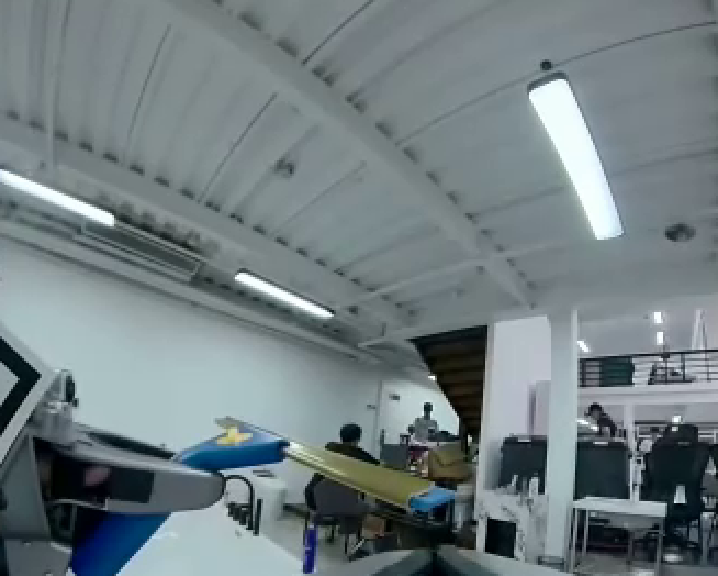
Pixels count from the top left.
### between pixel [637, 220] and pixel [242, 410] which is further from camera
pixel [242, 410]

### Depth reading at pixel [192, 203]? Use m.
3.27 m

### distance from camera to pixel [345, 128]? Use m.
2.07 m

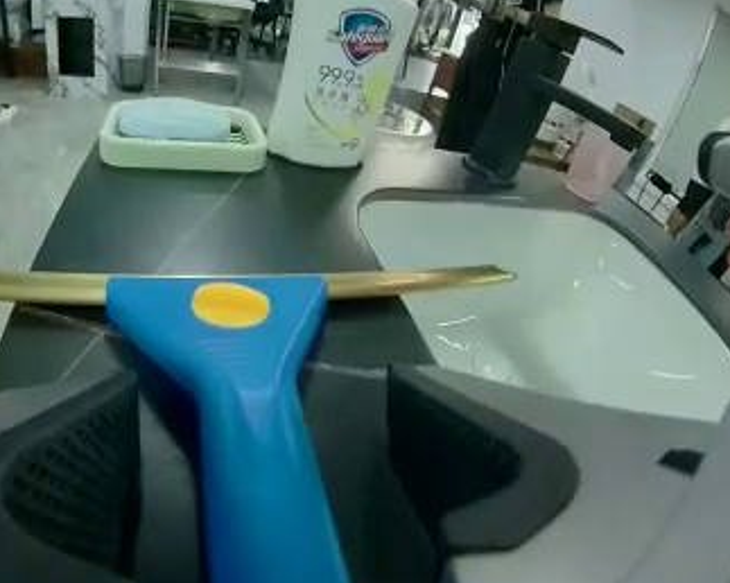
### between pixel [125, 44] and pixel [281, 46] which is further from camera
pixel [281, 46]

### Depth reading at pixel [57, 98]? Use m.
1.59 m

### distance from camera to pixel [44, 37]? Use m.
1.57 m

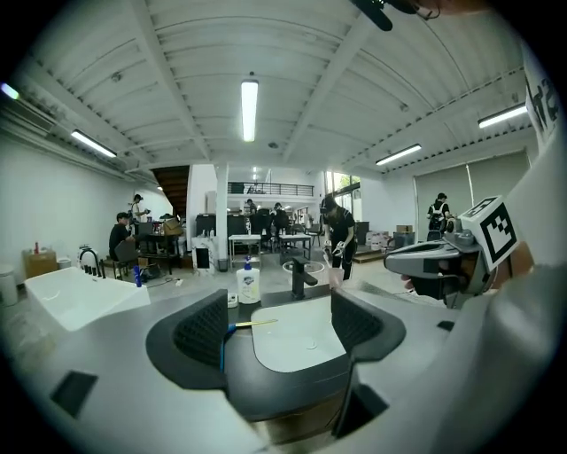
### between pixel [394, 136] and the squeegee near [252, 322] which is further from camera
pixel [394, 136]

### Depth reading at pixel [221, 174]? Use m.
3.21 m

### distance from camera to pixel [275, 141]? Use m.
2.90 m

